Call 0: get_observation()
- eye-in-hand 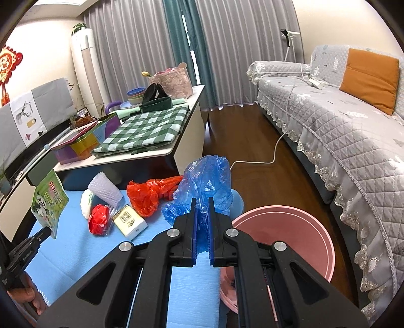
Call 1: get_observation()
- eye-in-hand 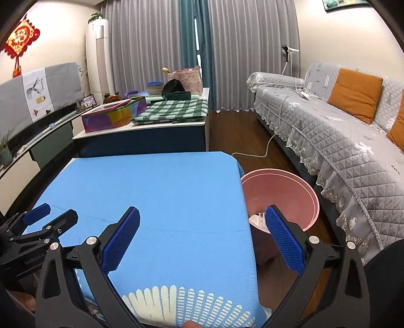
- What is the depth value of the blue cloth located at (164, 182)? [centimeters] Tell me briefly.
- Depth: 39.8 cm.
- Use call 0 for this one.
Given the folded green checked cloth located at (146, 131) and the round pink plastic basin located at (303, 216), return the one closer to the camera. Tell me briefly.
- The round pink plastic basin is the nearer one.
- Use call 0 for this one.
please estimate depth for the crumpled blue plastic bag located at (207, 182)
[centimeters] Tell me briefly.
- Somewhere near 12.9 cm.
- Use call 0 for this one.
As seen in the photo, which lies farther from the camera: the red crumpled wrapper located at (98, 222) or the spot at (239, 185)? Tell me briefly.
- The spot at (239, 185) is the more distant one.
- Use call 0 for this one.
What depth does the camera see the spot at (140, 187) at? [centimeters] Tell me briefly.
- About 27.3 cm from the camera.
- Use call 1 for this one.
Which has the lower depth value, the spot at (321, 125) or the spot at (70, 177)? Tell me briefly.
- The spot at (70, 177), I think.
